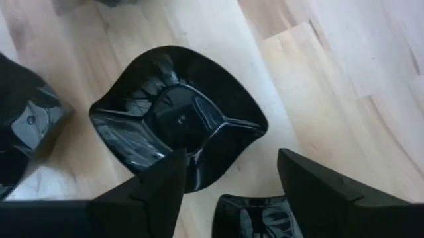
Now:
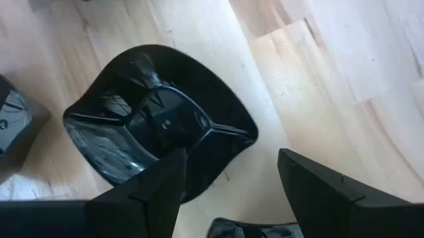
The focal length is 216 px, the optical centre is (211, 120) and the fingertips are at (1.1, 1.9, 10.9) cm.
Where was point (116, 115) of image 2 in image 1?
[137, 110]
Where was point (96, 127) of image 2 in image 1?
[119, 120]
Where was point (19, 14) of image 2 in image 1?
[45, 18]
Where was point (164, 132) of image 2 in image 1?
[180, 126]
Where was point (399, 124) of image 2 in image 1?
[398, 118]
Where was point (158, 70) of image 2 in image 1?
[176, 69]
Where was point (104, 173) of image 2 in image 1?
[131, 163]
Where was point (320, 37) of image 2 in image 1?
[324, 37]
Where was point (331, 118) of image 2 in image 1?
[334, 111]
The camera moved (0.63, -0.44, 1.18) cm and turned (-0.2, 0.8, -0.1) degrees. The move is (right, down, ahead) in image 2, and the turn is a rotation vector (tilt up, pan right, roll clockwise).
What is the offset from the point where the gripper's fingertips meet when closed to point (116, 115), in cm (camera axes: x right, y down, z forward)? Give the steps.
Match in image 1: (137, 110)
Lens distortion: small
Without the rotation = (137, 110) rotated by (0.2, -0.8, 0.1) degrees = (134, 109)
Shift in x = 134 - 116 = 18 px
Pixels from centre = 134 - 211 = -77 px
Depth = (focal length × move right - pixels from centre × move ahead) / shift = (216 × 0.63 - (-77) × 1.18) / 18 = (136.08 - (-90.86)) / 18 = 226.94 / 18 = 12.6 cm
Right of the camera = (x - centre x) × depth / focal length = (116 - 211) × 12.6 / 216 = -5.5 cm
Down from the camera = (y - centre y) × depth / focal length = (115 - 120) × 12.6 / 216 = -0.3 cm
From the fingertips = (right, down, depth) - fingertips = (-5.5, -0.3, 12.6) - (1.1, 1.9, 10.9) = (-6.6, -2.2, 1.7) cm
Between the fingers? no
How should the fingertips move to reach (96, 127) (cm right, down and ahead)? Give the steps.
Match in image 1: (119, 120)
Lens distortion: small
Without the rotation = (119, 120) rotated by (0.2, -0.8, 0.1) degrees = (115, 119)
Shift in x = 115 - 96 = 19 px
Pixels from centre = 115 - 211 = -96 px
Depth = (focal length × move right - pixels from centre × move ahead) / shift = (216 × 0.63 - (-96) × 1.18) / 19 = (136.08 - (-113.28)) / 19 = 249.36 / 19 = 13.1 cm
Right of the camera = (x - centre x) × depth / focal length = (96 - 211) × 13.1 / 216 = -7.0 cm
Down from the camera = (y - centre y) × depth / focal length = (127 - 120) × 13.1 / 216 = 0.4 cm
From the fingertips = (right, down, depth) - fingertips = (-7.0, 0.4, 13.1) - (1.1, 1.9, 10.9) = (-8.1, -1.5, 2.2) cm
Between the fingers? no
